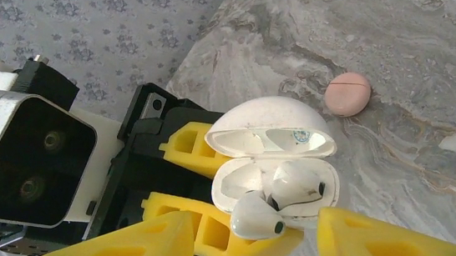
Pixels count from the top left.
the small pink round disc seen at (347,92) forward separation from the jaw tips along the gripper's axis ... 24 cm.
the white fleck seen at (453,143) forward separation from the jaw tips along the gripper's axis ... 16 cm.
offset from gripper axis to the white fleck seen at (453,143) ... 17 cm right, then 7 cm down.
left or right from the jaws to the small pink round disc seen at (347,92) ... Right.
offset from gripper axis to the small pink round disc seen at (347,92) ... 10 cm right, then 7 cm down.
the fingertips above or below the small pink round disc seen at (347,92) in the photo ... Below.
